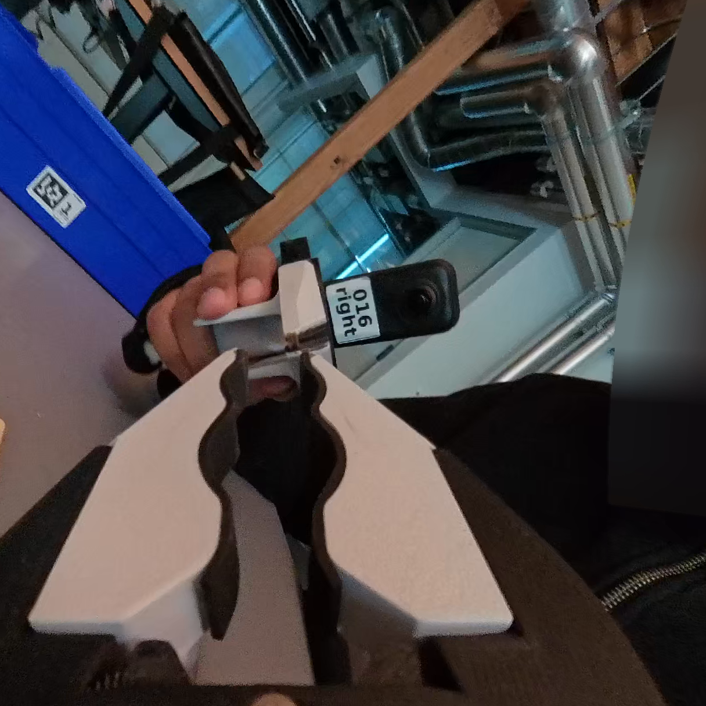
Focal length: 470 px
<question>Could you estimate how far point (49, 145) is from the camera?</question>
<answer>Looks like 37.6 cm.</answer>
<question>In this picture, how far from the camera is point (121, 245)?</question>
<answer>Around 41.8 cm.</answer>
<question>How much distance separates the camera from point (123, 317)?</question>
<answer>Close to 42.0 cm.</answer>
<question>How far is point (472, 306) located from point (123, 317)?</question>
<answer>Best guess: 309.2 cm.</answer>
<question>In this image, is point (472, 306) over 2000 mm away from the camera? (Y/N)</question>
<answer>Y</answer>
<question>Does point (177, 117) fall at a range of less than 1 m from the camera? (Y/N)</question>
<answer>N</answer>
